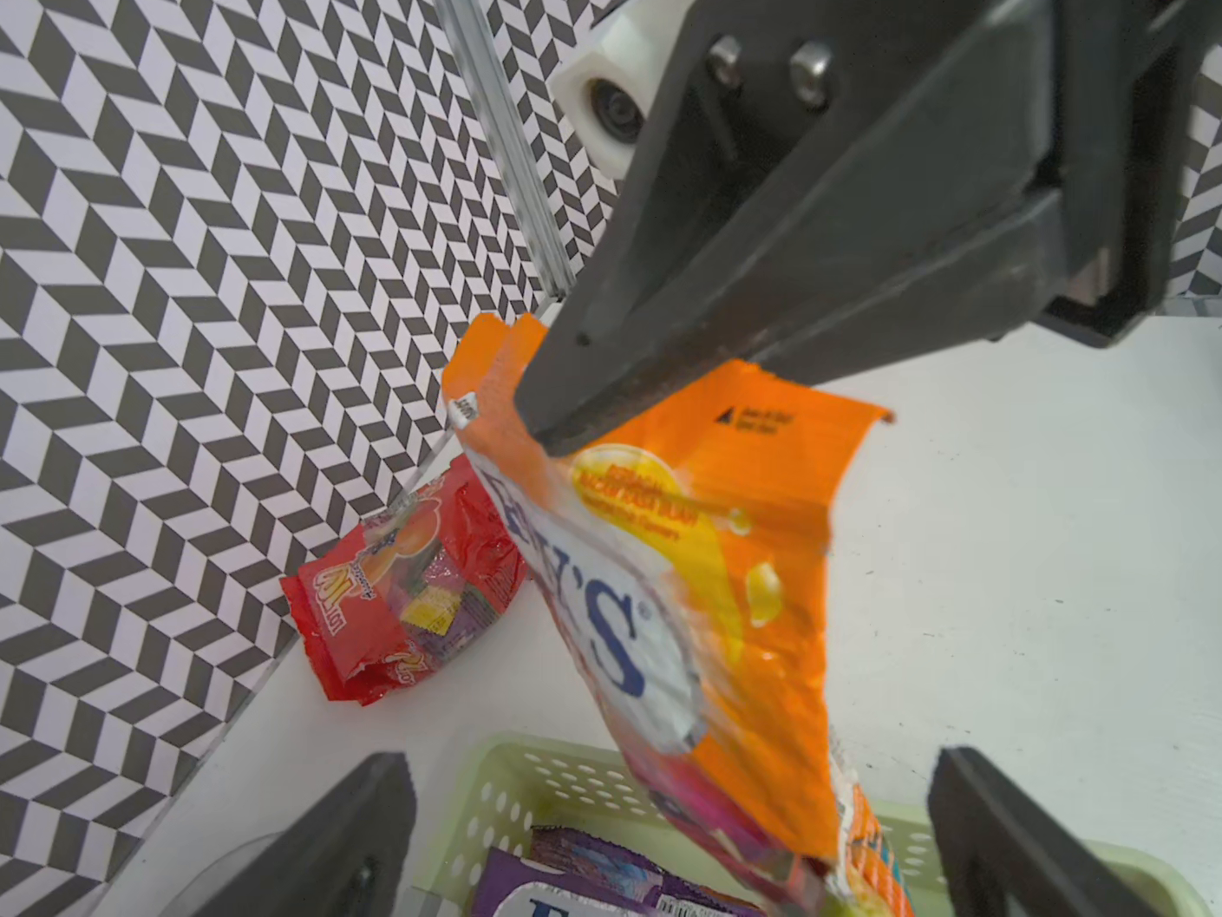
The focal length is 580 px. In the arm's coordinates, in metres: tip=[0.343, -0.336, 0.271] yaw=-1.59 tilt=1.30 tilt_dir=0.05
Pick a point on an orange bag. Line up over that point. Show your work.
Orange bag: pixel (706, 596)
Spot straight below the gripper: below the image
Error right in the image: about 0.016 m
Error up in the image: about 0.006 m
Image right, in the arm's axes = (cos(yaw), sin(yaw)) = (cos(-1.59), sin(-1.59)) = (-0.019, -1.000)
Image up, in the arm's axes = (-sin(yaw), cos(yaw)) = (1.000, -0.019)
Move = error right * image right + error up * image up = 0.016 * (-0.019, -1.000) + 0.006 * (1.000, -0.019) = (0.006, -0.016) m
Goal = tip + move = (0.343, -0.336) + (0.006, -0.016) = (0.349, -0.352) m
Length of the move = sqrt(0.006^2 + (-0.016)^2) = 0.017 m
Lined up to begin with (within 0.02 m)? 0.017 < 0.02, so yes
